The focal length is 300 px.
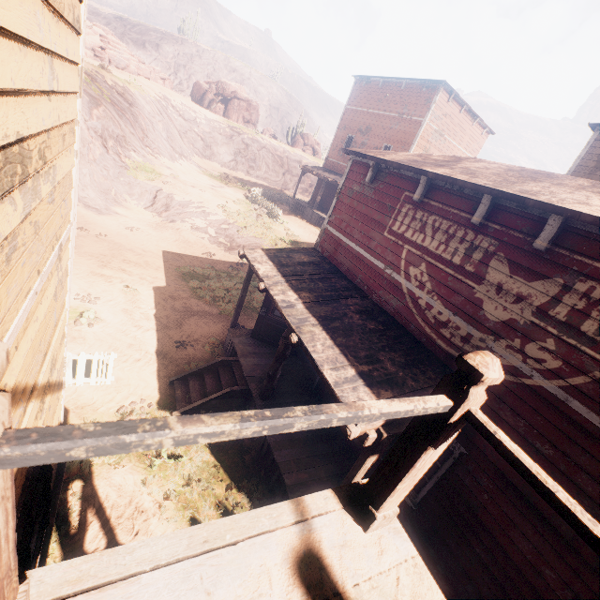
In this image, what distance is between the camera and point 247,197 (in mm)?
26359

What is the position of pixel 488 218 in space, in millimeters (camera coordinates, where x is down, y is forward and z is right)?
(-1363, 5043, 3175)

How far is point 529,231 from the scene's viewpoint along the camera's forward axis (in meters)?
4.52

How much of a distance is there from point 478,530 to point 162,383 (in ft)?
24.5

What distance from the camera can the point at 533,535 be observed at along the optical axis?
4078mm

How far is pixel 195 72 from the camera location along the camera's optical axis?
61.2m

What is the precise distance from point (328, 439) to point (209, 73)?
7635cm

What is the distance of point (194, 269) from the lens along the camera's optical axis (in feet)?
48.0

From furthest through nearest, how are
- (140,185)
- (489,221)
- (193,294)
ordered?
(140,185) > (193,294) > (489,221)

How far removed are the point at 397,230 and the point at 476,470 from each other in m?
4.74

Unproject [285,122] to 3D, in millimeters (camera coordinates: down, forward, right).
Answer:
(-39973, 67500, -3270)

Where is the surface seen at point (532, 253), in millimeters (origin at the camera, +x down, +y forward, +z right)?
(-689, 4457, 3461)

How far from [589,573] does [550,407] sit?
188 cm

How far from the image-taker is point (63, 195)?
2609 millimetres

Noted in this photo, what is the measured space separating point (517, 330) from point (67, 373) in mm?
8992

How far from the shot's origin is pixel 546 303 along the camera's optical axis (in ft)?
14.0

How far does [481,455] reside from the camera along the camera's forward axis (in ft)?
15.6

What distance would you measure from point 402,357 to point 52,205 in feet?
16.9

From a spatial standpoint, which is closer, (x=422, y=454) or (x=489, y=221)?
(x=422, y=454)

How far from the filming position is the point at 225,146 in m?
38.0

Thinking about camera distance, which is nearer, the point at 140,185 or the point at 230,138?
the point at 140,185

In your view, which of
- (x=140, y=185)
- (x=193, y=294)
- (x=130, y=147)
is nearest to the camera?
(x=193, y=294)

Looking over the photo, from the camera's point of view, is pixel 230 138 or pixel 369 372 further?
pixel 230 138
